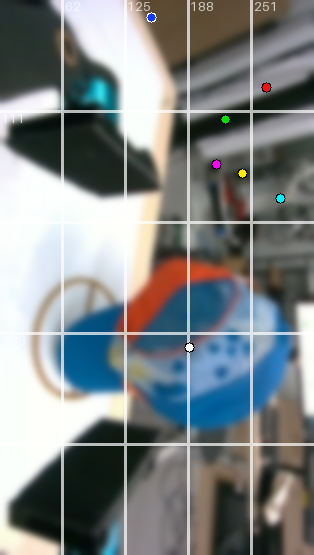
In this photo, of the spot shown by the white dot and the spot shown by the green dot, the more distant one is the spot shown by the green dot.
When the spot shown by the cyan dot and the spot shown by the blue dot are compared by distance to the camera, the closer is the spot shown by the blue dot.
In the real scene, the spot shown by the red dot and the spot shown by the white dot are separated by 7ft, point to point.
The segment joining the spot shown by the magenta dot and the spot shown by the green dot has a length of 5ft.
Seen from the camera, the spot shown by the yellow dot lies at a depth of 9ft.
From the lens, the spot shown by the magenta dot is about 10ft away.
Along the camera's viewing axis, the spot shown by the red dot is 6ft out.
